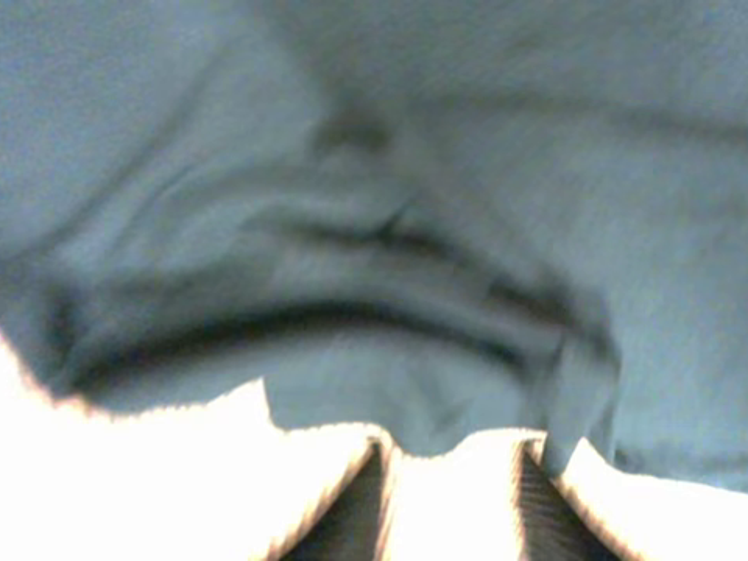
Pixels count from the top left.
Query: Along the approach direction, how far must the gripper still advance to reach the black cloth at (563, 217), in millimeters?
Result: 102 millimeters.
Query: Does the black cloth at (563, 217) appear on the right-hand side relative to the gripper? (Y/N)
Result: Y.
